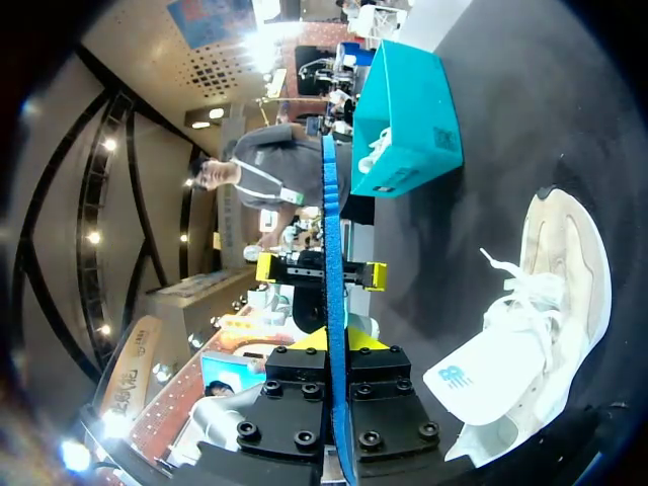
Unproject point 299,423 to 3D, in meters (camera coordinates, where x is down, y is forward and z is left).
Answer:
(0.053, 0.048, 0.012)

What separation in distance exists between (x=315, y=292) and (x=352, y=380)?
194 mm

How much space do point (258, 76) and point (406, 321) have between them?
671.6cm

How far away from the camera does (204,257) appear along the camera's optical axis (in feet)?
21.78

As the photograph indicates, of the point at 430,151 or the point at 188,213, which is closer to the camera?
the point at 430,151

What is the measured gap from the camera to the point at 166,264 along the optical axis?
4815 millimetres

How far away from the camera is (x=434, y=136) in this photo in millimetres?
296

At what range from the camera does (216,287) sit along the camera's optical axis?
555.9 centimetres

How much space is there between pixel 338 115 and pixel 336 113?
7.3 cm

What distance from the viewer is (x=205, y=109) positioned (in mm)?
4544

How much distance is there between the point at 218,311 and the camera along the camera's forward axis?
205.58 inches

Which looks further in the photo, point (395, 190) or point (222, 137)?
point (222, 137)

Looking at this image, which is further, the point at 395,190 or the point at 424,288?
the point at 395,190

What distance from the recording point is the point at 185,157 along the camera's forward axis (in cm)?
493.9

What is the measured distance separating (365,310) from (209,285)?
5.94 metres

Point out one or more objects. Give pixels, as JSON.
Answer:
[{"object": "insole", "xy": [330, 244]}]

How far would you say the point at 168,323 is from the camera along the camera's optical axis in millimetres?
3768

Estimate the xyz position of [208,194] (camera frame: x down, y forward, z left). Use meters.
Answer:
(-1.855, 6.148, 4.464)
